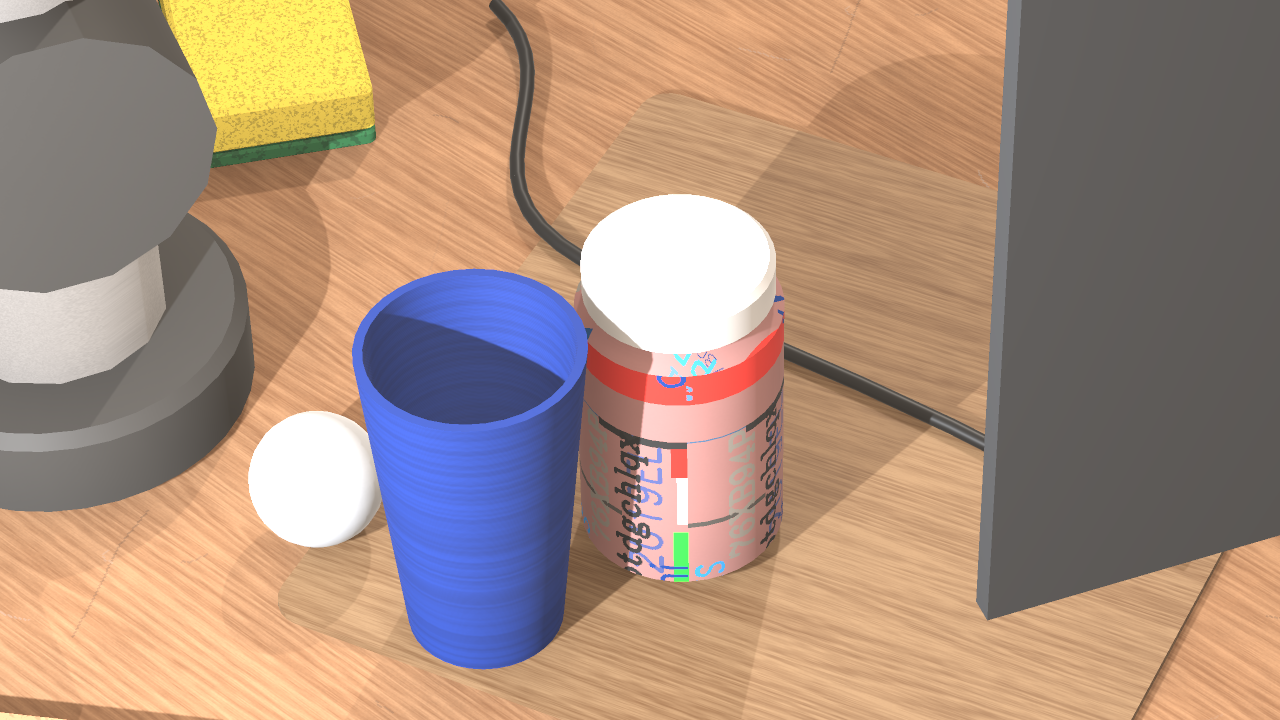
(1) Quick one: depth of the cup at (476, 480)?
Solution: around 1.26 m
(2) What's the difference between how far the surface at (850, 139) is and how far the jar at (681, 388) is from the camera?
Solution: around 0.22 m
(3) How far is the surface at (171, 222) from where the picture was taken?
Solution: around 1.33 m
(4) How much is the distance from the ball at (315, 479) to the cup at (476, 480)?
Solution: around 0.09 m
